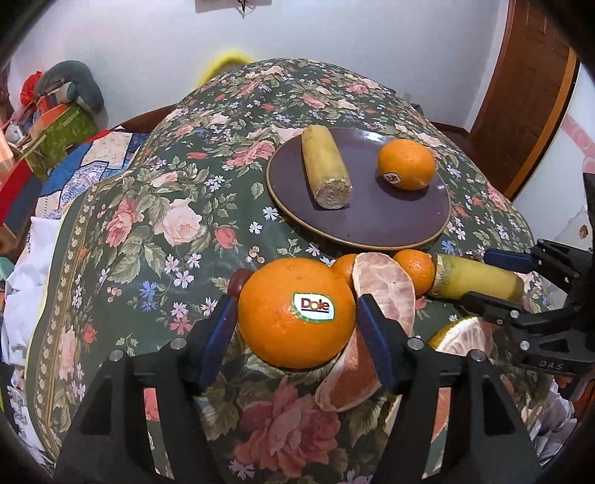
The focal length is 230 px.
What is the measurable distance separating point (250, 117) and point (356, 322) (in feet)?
1.119

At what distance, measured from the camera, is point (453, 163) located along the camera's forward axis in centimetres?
28.9

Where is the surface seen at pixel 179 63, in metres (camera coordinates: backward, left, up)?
(-0.878, 0.677, 1.002)

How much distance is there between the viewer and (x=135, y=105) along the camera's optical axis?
38.61 inches

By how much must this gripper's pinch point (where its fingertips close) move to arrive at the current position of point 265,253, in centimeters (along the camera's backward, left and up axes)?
(-4.3, 2.4, 2.4)

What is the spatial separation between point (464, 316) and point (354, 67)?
5.119 feet

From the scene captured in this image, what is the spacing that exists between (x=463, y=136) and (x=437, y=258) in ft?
7.942

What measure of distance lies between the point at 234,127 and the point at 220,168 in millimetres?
119

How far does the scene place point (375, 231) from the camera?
0.619 ft

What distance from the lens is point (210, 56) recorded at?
90.5cm

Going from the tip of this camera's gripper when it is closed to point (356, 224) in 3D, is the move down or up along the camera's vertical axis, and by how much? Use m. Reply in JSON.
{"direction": "up", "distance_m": 0.048}

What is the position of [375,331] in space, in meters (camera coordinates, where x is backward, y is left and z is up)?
(-0.084, -0.031, -0.037)

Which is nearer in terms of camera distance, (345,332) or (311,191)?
(345,332)

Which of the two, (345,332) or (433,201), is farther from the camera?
(433,201)

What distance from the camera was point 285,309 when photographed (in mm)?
95

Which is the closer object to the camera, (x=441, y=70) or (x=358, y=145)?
(x=358, y=145)

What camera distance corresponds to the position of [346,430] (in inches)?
3.71

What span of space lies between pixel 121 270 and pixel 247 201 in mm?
126

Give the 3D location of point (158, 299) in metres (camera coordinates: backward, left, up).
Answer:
(-0.137, 0.099, -0.042)

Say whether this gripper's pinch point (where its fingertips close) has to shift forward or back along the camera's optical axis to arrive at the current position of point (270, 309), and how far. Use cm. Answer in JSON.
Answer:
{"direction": "back", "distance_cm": 3.3}

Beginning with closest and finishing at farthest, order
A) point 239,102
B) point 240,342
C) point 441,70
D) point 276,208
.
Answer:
point 240,342, point 276,208, point 239,102, point 441,70

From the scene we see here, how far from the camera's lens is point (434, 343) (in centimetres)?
11.7

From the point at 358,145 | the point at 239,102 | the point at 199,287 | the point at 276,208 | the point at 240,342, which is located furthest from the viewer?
the point at 239,102

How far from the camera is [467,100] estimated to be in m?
1.370

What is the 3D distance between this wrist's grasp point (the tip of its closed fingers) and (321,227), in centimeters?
6.5

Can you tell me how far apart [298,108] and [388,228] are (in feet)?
0.904

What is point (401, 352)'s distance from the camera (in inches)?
2.74
